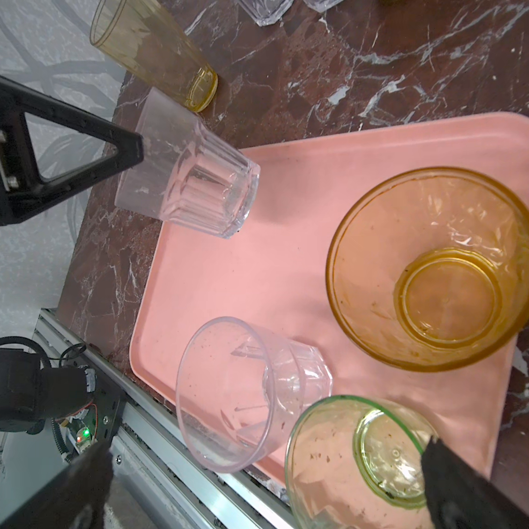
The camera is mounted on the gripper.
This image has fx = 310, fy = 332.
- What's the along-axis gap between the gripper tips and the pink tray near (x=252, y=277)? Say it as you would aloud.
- Twenty-two centimetres.
